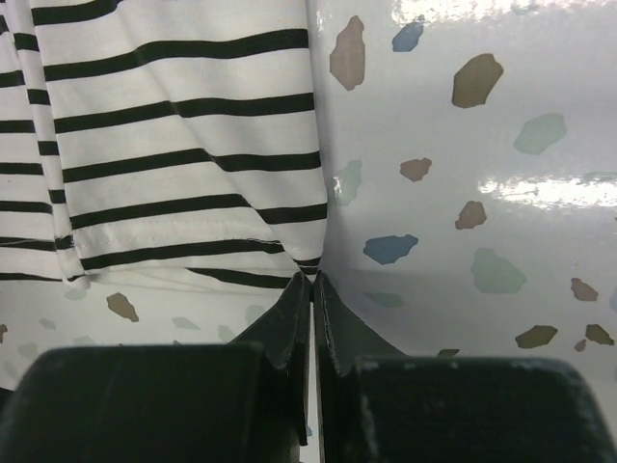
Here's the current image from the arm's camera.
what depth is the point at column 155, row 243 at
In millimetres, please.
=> approx. 160 mm
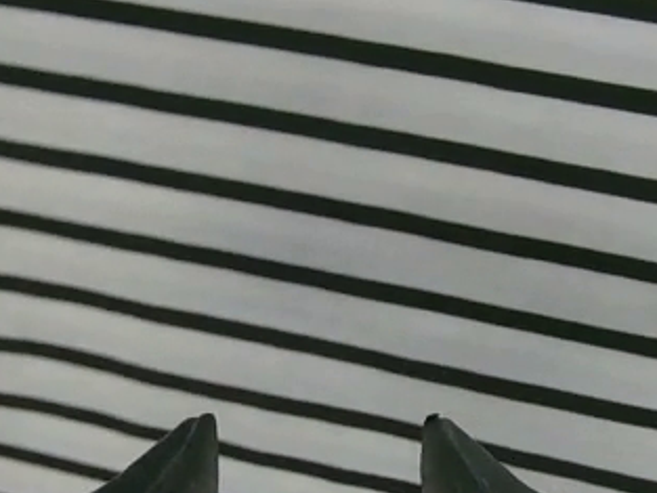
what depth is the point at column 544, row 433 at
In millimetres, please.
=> approx. 212 mm
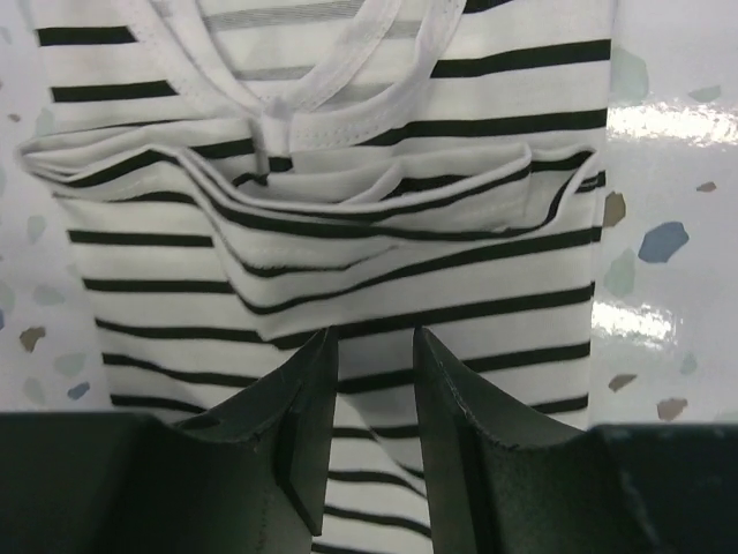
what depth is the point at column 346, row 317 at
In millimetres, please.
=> approx. 167 mm
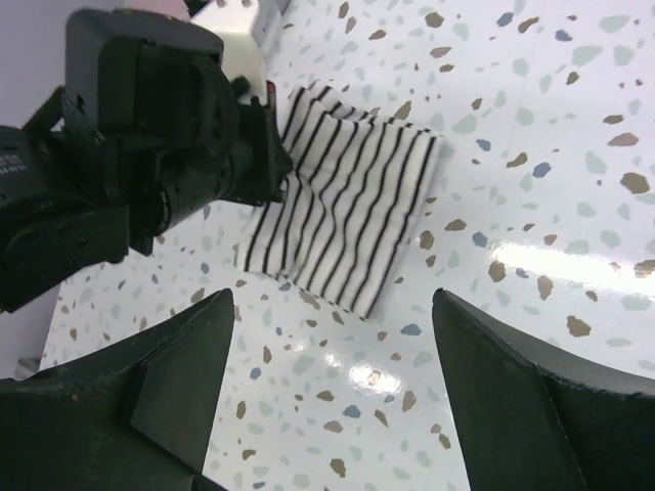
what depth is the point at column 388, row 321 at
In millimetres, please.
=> approx. 399 mm
